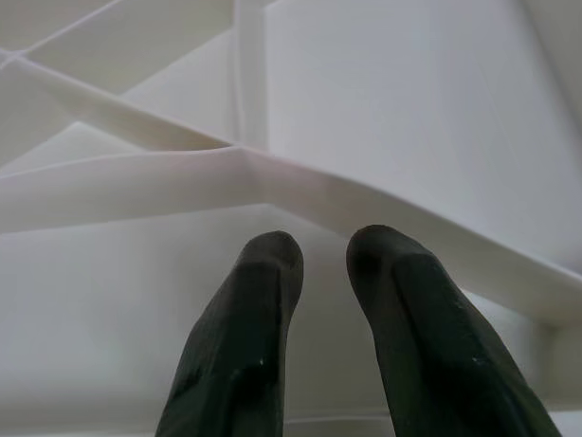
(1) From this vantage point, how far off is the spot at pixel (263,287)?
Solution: About 6.9 centimeters.
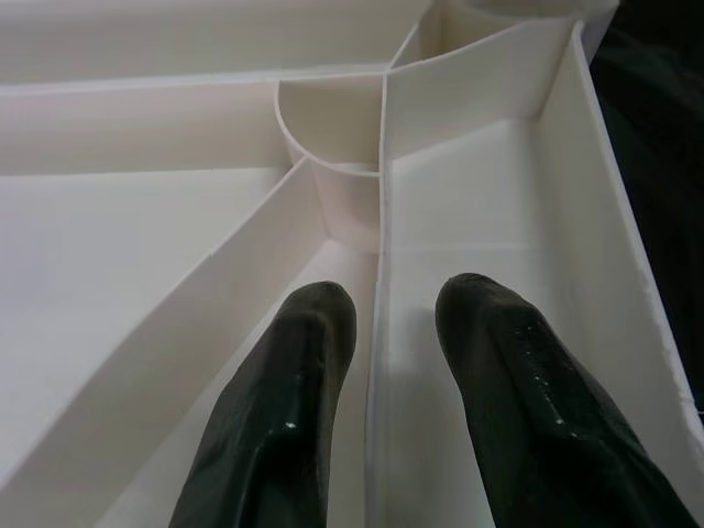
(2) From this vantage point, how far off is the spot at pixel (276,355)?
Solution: About 6.6 centimeters.
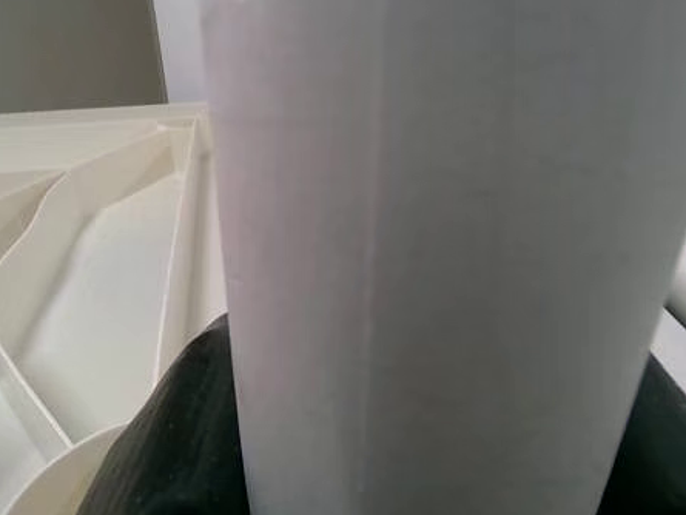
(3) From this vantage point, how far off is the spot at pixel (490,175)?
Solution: About 4.7 centimeters.
